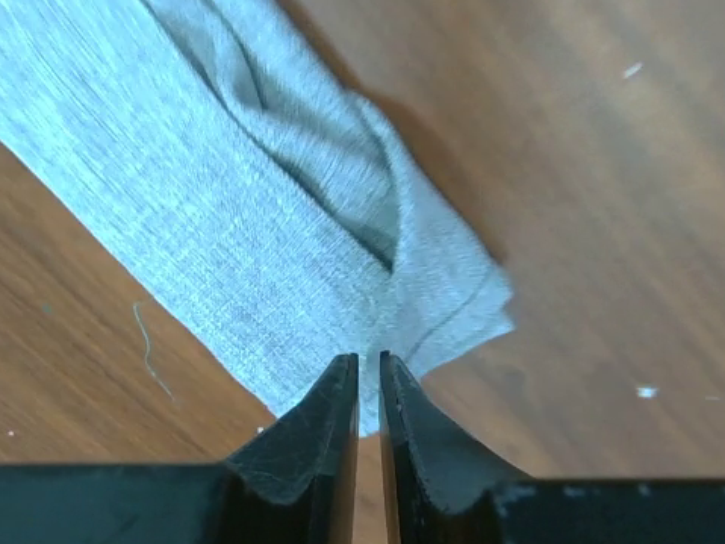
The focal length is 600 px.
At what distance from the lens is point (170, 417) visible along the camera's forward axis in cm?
23.3

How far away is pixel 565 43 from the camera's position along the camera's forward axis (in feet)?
0.51

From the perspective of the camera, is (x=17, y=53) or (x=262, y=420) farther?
(x=17, y=53)

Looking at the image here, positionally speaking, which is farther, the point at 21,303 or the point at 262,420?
the point at 21,303

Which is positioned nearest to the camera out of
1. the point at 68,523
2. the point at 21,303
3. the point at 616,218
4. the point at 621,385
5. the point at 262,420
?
the point at 68,523

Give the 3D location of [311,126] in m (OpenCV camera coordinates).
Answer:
(-0.013, -0.038, 0.157)

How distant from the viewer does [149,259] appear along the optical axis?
0.567ft

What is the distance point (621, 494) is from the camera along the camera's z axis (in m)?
0.03

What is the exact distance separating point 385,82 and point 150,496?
14.5 centimetres

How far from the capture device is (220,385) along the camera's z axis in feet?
0.73

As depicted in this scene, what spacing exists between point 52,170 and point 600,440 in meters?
0.20

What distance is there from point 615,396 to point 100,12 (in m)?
0.19

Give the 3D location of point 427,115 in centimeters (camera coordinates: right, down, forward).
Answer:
(1.8, -4.4, 16.9)

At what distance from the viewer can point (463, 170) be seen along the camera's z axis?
0.17 metres

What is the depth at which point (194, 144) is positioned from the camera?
15.6 centimetres

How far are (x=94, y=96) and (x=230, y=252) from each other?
0.05 metres

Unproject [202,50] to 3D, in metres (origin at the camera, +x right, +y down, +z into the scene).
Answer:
(-0.040, -0.055, 0.150)

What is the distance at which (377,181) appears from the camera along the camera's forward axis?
15.8 centimetres

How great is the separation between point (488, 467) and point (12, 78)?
6.12 inches

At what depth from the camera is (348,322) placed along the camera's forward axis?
0.17 m

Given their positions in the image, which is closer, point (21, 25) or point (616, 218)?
point (21, 25)

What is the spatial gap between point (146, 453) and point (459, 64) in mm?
194

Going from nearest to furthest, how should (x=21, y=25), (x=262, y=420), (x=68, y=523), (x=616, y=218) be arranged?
(x=68, y=523), (x=262, y=420), (x=21, y=25), (x=616, y=218)
